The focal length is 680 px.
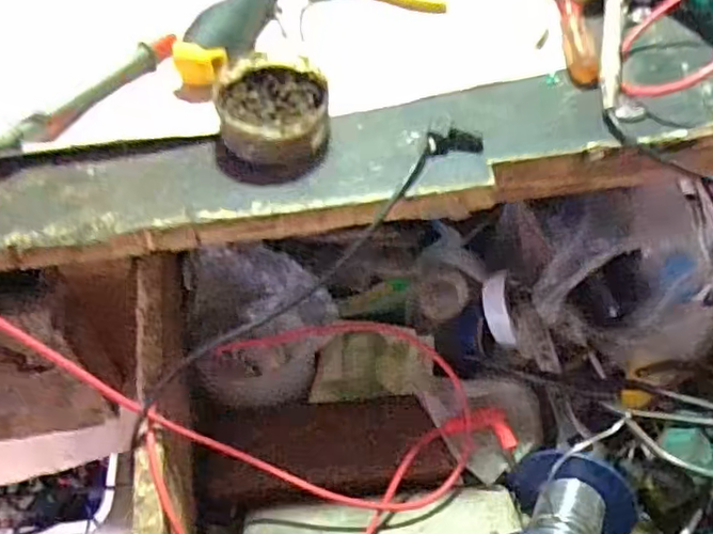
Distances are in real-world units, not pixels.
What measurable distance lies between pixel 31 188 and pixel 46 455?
508mm

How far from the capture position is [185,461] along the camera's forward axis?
14.81 inches

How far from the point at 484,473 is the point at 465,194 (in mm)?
170

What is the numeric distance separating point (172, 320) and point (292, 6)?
0.199 metres

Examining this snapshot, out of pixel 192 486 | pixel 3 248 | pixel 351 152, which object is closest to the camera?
pixel 3 248

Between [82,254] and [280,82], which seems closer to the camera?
[82,254]

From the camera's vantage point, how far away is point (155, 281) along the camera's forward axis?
386mm

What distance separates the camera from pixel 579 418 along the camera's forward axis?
424 millimetres

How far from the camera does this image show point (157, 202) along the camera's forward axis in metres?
0.311

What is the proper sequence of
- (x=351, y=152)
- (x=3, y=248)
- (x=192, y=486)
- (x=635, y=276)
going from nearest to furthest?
(x=3, y=248), (x=351, y=152), (x=192, y=486), (x=635, y=276)

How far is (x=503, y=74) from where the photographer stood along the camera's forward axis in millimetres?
365

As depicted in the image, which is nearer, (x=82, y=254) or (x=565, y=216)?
(x=82, y=254)

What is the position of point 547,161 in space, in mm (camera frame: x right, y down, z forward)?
(92, -51, 327)

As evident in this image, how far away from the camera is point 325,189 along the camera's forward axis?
31.4 cm

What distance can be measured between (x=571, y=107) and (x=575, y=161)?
0.109 ft

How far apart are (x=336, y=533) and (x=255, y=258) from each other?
6.33 inches

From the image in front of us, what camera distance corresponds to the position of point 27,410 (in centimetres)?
43.0

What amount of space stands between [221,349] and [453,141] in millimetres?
189

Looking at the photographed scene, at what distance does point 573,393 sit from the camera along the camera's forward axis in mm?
429

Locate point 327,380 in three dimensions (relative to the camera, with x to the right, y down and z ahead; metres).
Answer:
(-0.019, 0.074, 0.439)

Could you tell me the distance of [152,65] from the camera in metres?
0.370

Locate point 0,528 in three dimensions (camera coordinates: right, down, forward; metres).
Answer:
(-0.392, 0.287, 0.746)
